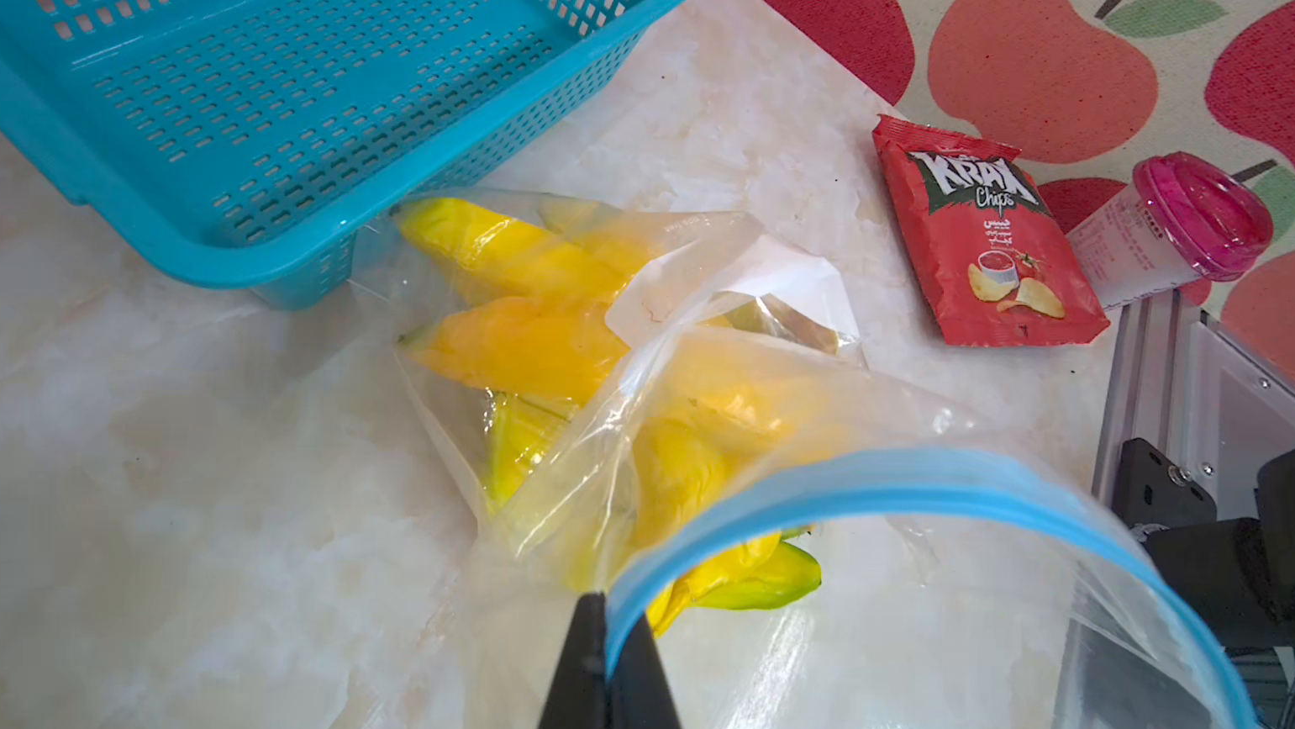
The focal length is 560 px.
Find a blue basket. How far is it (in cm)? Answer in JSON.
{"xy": [263, 13], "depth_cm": 37.1}
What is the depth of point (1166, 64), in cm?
46.0
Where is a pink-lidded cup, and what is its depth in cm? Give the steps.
Pixel: (1182, 227)
Edge pixels: (1153, 157), (1182, 283)
Apparent size = √((1182 - 1153)² + (283 - 157)²) = 129 px
True size ≈ 9.1 cm
Distance from the camera = focal length · true size / apparent size = 560 · 9.1 / 129 = 39.5 cm
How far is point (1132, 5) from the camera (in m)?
0.452
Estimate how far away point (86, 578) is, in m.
0.226
